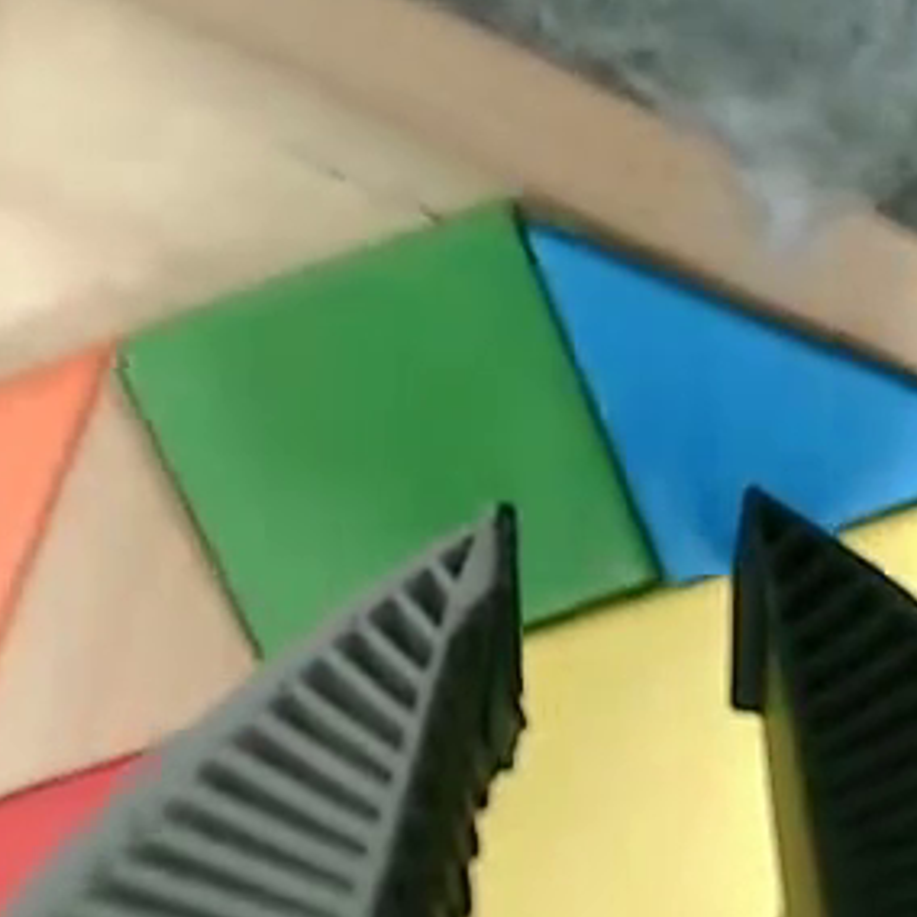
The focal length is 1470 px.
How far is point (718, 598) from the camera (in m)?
0.129
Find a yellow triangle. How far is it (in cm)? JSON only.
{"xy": [618, 834], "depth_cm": 13.5}
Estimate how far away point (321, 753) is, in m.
0.095
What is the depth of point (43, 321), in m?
0.128
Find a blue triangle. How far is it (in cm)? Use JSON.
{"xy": [744, 418], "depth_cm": 12.6}
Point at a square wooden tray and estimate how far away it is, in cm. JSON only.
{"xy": [879, 279], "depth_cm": 12.4}
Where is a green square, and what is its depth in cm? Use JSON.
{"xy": [372, 418], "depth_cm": 12.4}
